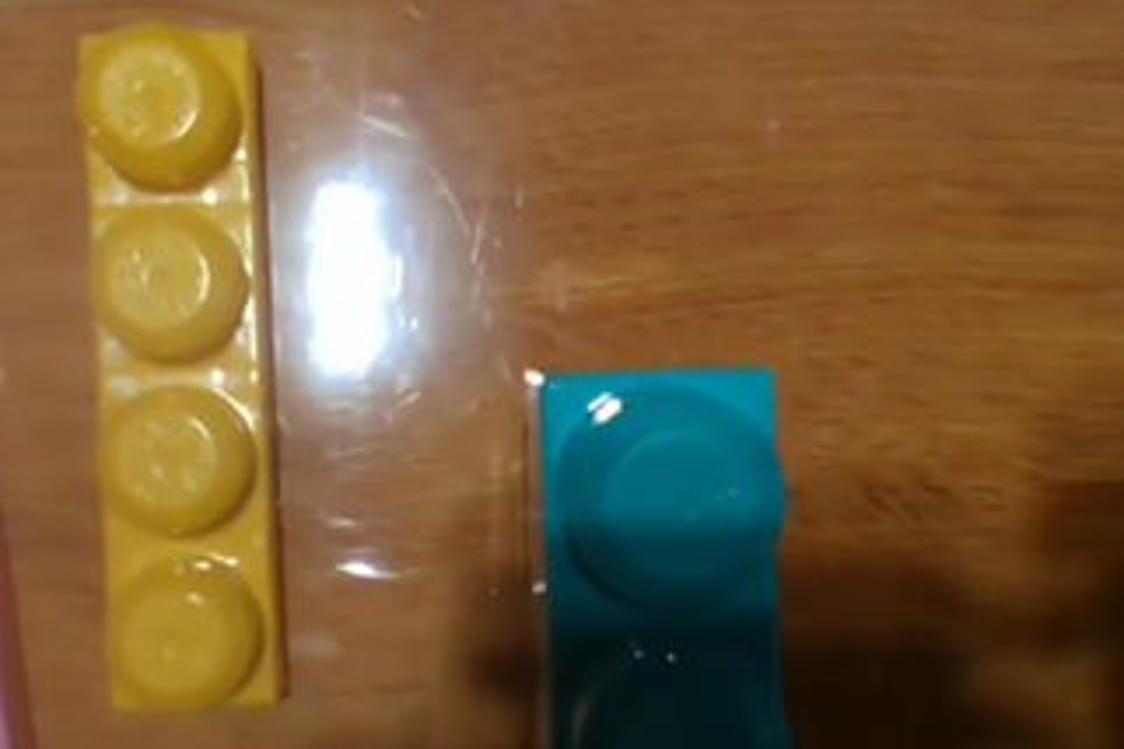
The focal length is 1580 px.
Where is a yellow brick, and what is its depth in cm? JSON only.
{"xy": [169, 85], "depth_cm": 27.5}
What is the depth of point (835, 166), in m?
0.312
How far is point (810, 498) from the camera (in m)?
0.314
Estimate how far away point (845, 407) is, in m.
0.313
